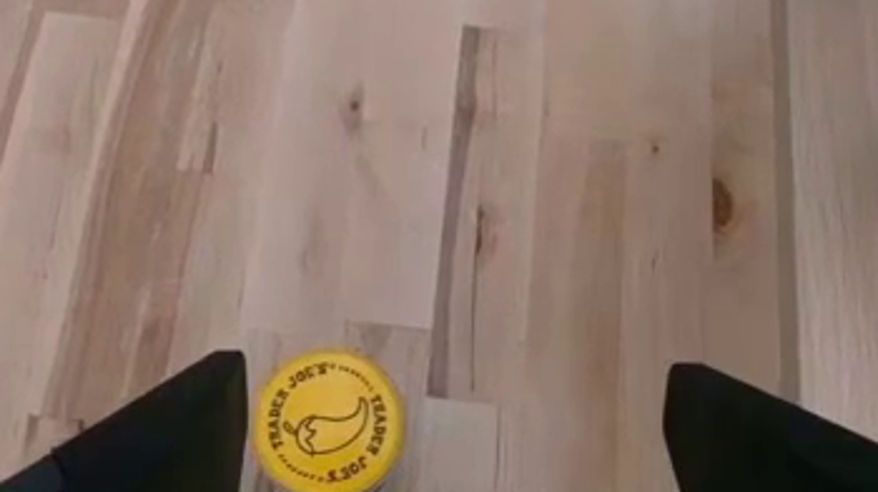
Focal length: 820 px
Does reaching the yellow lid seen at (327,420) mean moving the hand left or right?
left
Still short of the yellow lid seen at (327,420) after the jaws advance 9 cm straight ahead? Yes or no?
yes
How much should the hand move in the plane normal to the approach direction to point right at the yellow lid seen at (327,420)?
3.0 cm to the left, 8.5 cm down
